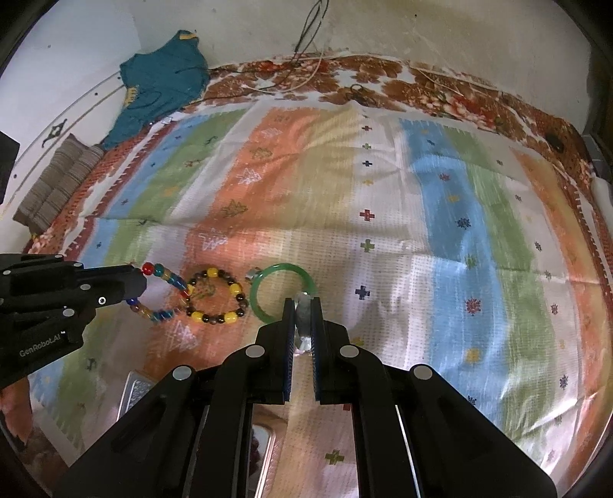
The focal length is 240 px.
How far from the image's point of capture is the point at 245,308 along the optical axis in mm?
250

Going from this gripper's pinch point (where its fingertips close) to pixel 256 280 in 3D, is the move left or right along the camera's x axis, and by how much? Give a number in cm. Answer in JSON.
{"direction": "left", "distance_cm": 5.7}

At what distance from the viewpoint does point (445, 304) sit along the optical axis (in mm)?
227

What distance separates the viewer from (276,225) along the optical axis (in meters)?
0.29

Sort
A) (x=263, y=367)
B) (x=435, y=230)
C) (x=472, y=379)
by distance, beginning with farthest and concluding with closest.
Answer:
(x=435, y=230) > (x=472, y=379) > (x=263, y=367)

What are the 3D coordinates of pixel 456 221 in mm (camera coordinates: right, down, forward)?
(212, -41, 283)

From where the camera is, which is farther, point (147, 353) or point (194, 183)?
point (194, 183)

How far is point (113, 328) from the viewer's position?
8.89 inches

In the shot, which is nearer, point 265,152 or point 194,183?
point 194,183

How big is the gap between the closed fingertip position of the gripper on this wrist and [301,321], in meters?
0.02

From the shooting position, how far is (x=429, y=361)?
0.20 metres

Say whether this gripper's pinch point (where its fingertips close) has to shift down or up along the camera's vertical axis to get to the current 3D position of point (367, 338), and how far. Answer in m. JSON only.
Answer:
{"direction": "down", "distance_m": 0.050}

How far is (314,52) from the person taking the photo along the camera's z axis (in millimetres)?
644

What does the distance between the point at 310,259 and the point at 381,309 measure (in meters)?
0.10

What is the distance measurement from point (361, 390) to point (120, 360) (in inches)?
11.84

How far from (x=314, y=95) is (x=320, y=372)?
660 millimetres

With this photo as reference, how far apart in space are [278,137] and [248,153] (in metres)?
0.07

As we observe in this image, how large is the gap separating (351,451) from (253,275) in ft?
0.71

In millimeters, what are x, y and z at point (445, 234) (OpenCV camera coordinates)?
(185, -22, 274)

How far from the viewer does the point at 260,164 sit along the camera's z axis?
1.251 ft

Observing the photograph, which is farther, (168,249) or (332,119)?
(332,119)

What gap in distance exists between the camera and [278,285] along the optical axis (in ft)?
0.86

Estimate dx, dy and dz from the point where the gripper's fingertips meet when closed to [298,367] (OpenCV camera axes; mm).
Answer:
(-9, 78, 82)

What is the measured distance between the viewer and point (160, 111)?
0.59m

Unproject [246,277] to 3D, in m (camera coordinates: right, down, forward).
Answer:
(-0.069, 0.031, 0.268)

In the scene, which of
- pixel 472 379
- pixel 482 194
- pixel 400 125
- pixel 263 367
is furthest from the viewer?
pixel 400 125

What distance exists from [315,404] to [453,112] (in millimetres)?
745
